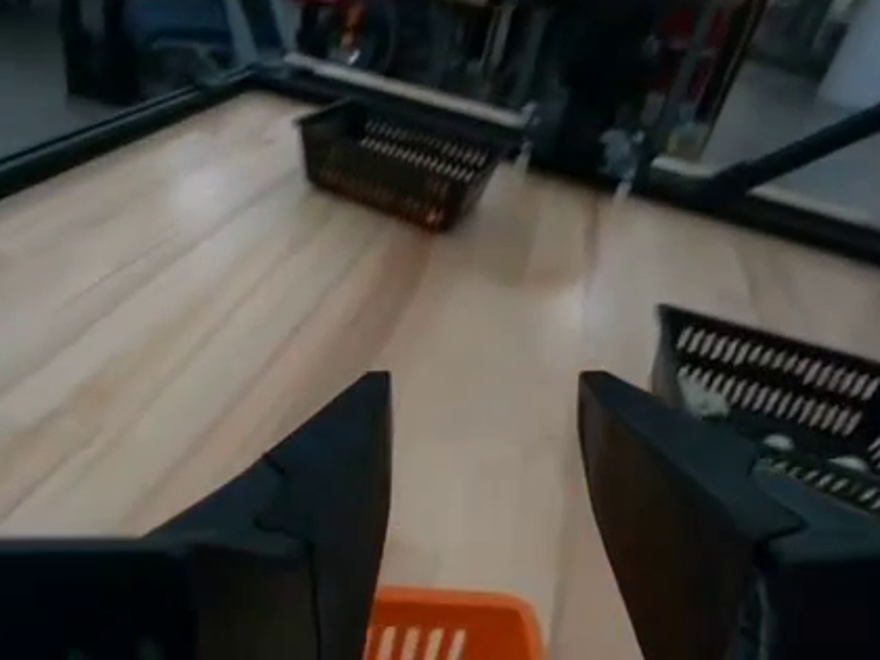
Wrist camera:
[request] In your own frame, how far and which ways do you need to move to touch the orange bin at (430, 625)? Tell me briefly.
[reply] Shift 13 mm left, 105 mm down and 56 mm forward.
